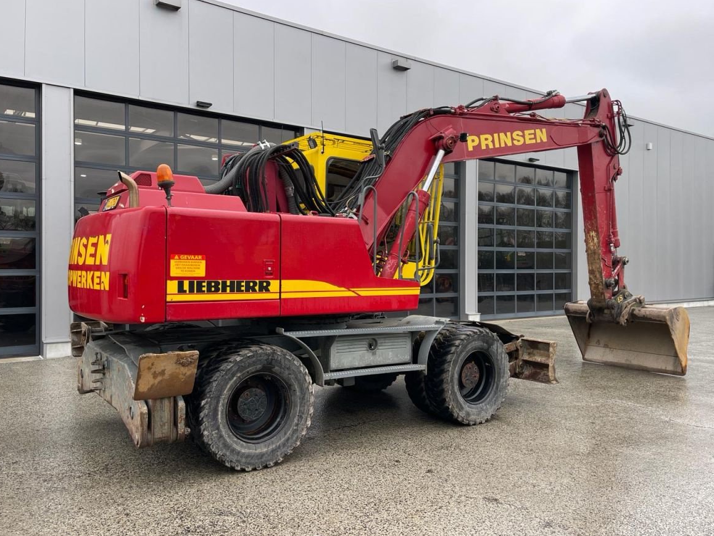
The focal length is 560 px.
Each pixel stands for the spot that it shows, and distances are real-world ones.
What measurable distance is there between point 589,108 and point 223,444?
6.82 meters

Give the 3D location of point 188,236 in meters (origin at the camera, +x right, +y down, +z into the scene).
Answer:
(-1.23, -0.23, 4.08)

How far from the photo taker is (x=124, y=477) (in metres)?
4.22

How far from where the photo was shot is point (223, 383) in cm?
422

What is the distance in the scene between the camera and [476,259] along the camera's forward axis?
14.5m

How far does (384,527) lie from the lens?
3.39m

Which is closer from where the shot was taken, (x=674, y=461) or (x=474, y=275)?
(x=674, y=461)

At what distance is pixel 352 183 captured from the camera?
19.6ft

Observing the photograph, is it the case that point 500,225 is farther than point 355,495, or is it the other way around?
point 500,225

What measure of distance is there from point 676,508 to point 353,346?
2.72 meters

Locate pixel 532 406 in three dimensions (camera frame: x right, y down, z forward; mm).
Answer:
(1995, 1576, 6355)

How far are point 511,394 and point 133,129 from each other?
25.4 feet

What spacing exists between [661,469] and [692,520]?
92cm

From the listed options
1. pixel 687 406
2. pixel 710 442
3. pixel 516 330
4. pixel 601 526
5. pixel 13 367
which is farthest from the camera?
pixel 516 330

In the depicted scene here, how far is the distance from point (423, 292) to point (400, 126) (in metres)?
7.94

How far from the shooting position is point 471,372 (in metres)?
5.81

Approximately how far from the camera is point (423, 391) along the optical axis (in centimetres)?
581

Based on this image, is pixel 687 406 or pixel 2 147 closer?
pixel 687 406

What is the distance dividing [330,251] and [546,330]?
9.94 m

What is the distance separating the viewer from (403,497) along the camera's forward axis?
3.83m

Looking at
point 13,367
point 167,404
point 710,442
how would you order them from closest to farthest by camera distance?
point 167,404, point 710,442, point 13,367

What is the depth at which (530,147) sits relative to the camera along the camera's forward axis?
6.87 m

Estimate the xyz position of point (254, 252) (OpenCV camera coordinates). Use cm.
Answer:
(-80, -12, 435)
